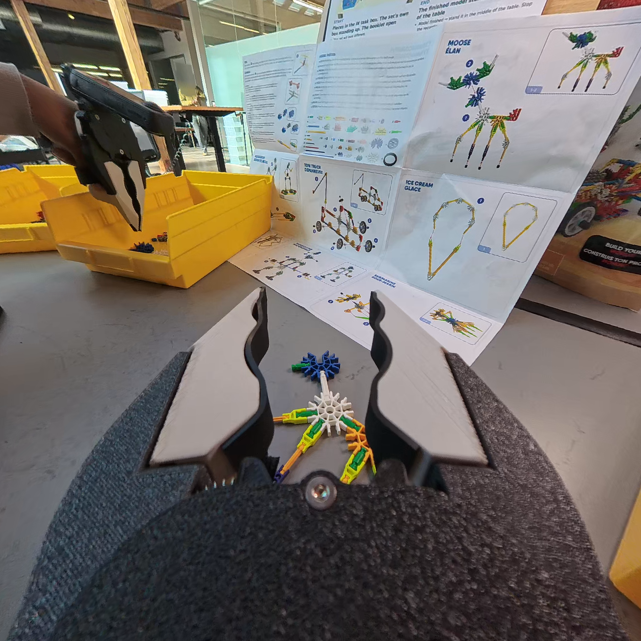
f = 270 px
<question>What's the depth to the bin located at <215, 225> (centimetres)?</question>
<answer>39.7 cm</answer>
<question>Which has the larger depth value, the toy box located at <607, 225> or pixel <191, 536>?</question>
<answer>the toy box located at <607, 225></answer>
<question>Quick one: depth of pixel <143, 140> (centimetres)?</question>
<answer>297.0 cm</answer>
